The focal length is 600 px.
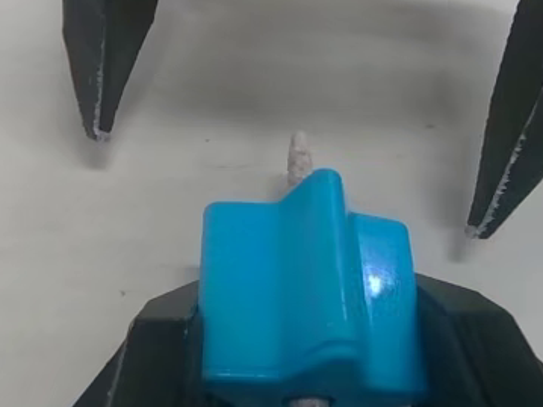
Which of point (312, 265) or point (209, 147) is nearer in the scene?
point (312, 265)

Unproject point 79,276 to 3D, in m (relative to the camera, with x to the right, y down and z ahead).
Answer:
(-0.034, 0.013, 0.105)

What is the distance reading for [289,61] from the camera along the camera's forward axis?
0.480ft

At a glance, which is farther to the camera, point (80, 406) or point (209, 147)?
point (209, 147)

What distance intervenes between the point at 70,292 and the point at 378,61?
0.093 metres

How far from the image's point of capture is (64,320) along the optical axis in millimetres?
100

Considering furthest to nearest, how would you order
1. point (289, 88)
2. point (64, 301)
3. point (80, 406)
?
point (289, 88), point (64, 301), point (80, 406)

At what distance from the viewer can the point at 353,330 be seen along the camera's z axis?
0.249 feet

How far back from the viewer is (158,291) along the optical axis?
0.346 feet

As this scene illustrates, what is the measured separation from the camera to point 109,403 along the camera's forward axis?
0.064 m

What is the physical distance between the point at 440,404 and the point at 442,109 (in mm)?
84

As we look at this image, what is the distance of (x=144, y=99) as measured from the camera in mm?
133

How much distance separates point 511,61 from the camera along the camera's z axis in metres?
0.114

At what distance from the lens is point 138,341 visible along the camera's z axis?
0.231ft

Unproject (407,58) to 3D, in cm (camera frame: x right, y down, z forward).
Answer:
(3.4, -3.6, 15.2)

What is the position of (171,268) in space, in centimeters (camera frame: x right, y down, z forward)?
(-1.8, 1.2, 10.8)

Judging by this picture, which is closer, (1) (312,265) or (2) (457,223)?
(1) (312,265)

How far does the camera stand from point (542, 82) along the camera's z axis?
0.102 meters

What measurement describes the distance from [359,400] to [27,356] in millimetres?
54

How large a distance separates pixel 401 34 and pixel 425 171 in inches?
1.83

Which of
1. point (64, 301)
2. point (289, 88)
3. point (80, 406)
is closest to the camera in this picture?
point (80, 406)

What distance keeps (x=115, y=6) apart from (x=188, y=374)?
0.240 feet

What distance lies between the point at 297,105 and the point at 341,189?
5.5 centimetres
